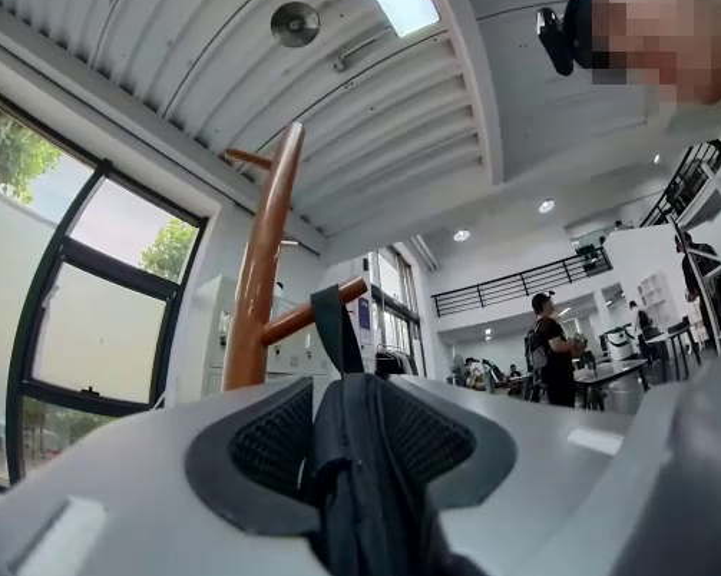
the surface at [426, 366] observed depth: 587.1 cm
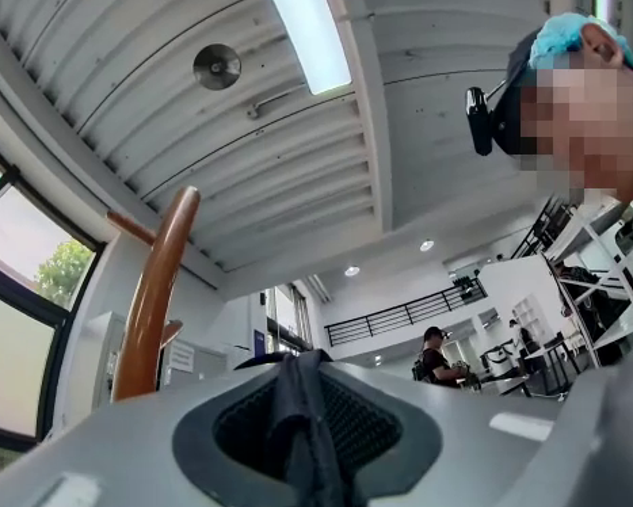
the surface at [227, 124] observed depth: 113.4 cm
